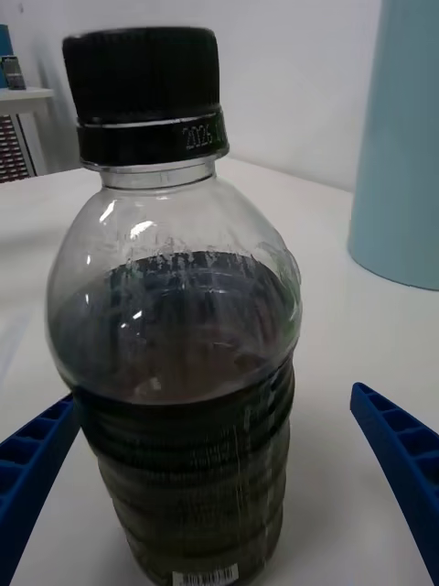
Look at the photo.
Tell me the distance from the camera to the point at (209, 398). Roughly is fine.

8 centimetres

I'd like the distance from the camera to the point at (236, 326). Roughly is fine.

8 centimetres

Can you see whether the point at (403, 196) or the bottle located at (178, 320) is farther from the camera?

the point at (403, 196)

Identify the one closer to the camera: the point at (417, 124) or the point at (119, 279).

the point at (119, 279)

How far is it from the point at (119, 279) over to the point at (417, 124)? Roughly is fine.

28 centimetres

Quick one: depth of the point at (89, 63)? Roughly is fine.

6 centimetres

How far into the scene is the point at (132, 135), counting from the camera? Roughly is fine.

7 centimetres

